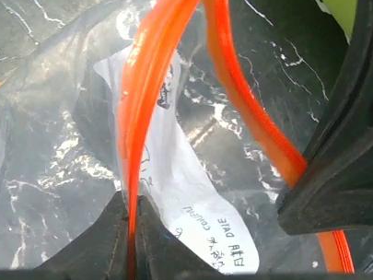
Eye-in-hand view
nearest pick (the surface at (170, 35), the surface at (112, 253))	surface at (112, 253)
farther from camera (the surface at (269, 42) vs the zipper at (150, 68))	surface at (269, 42)
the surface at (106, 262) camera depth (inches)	3.2
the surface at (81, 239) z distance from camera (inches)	3.7
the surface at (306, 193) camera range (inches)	6.2
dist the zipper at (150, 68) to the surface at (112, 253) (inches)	2.2
